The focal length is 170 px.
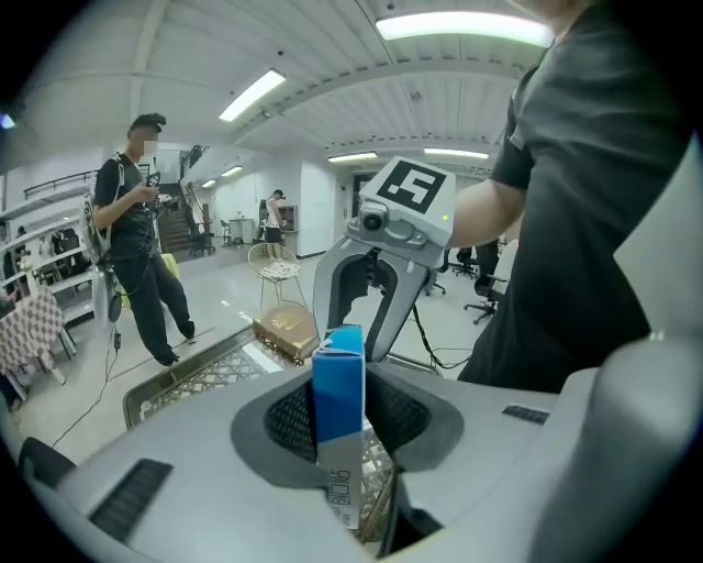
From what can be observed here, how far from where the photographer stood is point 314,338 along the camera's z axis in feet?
1.482

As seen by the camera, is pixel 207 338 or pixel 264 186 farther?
pixel 264 186

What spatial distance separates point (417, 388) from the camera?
67 millimetres

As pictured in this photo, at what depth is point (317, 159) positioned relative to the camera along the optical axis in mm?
3631

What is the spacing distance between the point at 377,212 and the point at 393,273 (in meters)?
0.056

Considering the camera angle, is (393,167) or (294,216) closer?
(393,167)

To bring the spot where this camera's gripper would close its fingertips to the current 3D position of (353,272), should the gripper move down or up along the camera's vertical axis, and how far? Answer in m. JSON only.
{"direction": "up", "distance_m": 0.063}

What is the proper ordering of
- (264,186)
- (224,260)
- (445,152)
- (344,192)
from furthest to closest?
1. (344,192)
2. (264,186)
3. (224,260)
4. (445,152)

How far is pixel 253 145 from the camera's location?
291.1 centimetres

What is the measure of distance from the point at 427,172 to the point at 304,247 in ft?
13.806

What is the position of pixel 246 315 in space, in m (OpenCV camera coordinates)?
(-1.155, 0.384, 1.717)

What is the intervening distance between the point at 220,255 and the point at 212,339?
10.048 ft

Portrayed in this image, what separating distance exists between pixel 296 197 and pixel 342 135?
1.748 m

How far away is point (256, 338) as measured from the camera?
48.7cm

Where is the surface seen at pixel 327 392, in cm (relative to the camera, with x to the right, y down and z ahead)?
(-1.0, 5.9, 7.9)

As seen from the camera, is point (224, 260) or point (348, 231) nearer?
point (348, 231)

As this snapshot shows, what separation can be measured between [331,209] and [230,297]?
366.8 centimetres

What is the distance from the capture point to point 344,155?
126.49 inches

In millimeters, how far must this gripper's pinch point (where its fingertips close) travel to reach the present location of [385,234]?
109

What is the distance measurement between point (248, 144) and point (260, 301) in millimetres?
3675

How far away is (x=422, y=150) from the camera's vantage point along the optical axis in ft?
9.410

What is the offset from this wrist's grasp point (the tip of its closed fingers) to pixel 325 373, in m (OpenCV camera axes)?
(-0.019, -0.006, -0.031)

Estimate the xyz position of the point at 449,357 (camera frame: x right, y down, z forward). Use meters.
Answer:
(0.945, 0.704, 1.306)

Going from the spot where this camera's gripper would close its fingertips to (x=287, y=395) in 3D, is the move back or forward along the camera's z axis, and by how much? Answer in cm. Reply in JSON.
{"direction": "back", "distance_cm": 4.3}

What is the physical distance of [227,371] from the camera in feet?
1.157

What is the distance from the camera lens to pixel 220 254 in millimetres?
3520

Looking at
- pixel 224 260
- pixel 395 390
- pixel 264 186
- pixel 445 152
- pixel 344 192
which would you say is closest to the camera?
pixel 395 390
